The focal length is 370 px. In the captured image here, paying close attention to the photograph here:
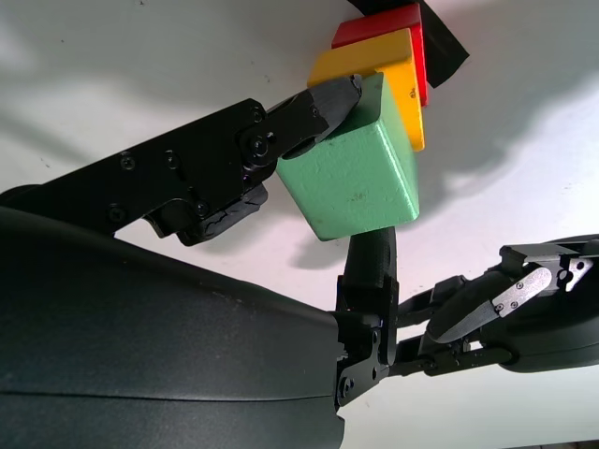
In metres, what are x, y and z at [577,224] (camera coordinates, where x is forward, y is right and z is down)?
(0.310, 0.230, -0.001)

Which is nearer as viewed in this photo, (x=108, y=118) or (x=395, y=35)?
(x=395, y=35)

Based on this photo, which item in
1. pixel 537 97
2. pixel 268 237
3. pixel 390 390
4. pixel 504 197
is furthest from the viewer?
pixel 390 390

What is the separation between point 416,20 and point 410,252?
229 millimetres

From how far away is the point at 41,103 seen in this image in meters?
0.336

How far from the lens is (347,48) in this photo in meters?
0.194

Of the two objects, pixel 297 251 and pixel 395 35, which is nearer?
pixel 395 35

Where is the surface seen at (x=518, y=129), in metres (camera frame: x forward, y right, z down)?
(0.265, 0.153, -0.070)

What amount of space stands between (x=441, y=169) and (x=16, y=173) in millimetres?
454

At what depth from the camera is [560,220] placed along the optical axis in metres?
0.311

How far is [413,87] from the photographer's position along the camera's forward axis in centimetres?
16.4

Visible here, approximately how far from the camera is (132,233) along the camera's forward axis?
1.481 ft

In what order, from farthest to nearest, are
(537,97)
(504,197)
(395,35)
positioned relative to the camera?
1. (504,197)
2. (537,97)
3. (395,35)

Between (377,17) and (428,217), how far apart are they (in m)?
0.181

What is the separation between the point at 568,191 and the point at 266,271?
31.4cm

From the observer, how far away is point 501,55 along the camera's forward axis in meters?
0.234

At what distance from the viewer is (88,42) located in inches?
11.21

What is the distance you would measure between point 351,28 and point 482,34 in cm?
8.4

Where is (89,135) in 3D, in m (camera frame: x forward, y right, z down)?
(0.352, -0.210, -0.087)

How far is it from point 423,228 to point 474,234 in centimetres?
4.6

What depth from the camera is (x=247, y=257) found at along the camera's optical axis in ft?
1.433

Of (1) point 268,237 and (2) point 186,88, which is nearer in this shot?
(2) point 186,88

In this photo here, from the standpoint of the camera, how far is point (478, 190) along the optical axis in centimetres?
30.8
